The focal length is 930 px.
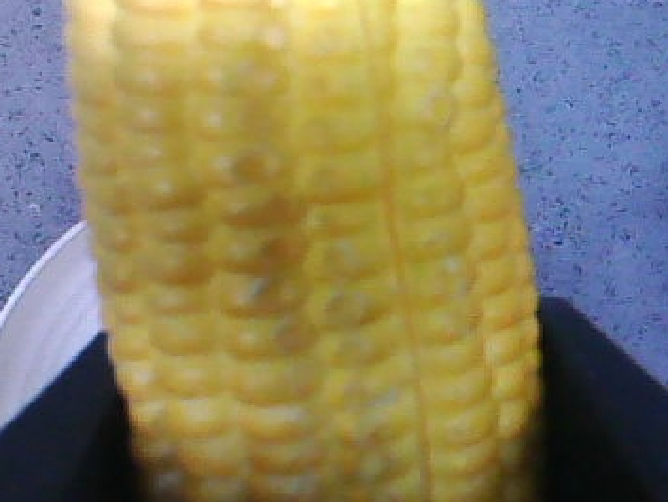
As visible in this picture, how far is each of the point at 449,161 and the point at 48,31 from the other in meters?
0.336

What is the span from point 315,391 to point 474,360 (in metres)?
0.017

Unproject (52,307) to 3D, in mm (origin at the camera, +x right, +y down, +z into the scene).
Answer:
(-103, 20, 347)

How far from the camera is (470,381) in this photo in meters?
0.097

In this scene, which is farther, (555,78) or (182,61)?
(555,78)

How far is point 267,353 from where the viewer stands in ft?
0.302

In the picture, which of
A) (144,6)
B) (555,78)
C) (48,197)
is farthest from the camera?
(555,78)

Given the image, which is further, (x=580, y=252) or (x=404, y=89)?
(x=580, y=252)

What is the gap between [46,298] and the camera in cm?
34.5

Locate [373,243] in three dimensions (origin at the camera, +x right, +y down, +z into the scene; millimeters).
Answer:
(4, -1, 91)

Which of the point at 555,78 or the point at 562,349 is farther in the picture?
the point at 555,78

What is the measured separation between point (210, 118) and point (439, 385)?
0.035 m

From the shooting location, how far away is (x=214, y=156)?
0.088 meters

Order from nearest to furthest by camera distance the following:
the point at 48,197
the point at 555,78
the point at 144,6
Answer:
1. the point at 144,6
2. the point at 48,197
3. the point at 555,78

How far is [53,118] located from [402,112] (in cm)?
31.9

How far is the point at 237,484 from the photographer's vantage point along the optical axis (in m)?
0.097

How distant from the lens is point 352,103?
8.8 cm

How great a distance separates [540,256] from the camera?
1.270ft

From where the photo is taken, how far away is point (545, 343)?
0.350ft

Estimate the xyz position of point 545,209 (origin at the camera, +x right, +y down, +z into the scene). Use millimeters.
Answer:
(89, -17, 392)

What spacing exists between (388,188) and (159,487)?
39 mm

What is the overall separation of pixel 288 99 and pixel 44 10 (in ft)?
1.113

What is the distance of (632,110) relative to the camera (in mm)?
406
